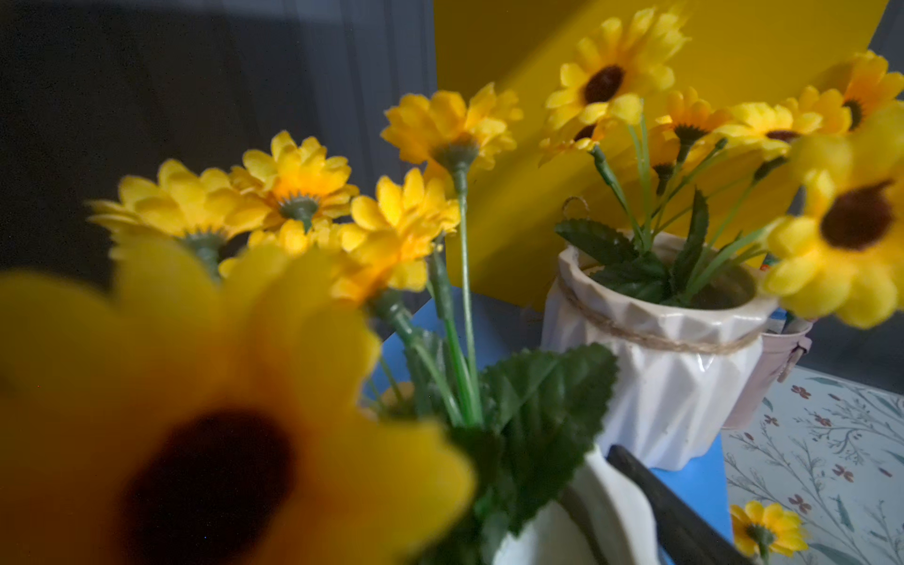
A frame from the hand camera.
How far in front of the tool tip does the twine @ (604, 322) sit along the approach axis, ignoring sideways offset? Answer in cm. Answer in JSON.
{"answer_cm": 4.8}
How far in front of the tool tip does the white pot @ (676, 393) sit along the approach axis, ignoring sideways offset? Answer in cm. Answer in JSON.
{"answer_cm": 3.1}
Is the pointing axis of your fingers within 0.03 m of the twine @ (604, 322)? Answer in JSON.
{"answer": false}
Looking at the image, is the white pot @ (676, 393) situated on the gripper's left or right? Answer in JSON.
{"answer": "right"}
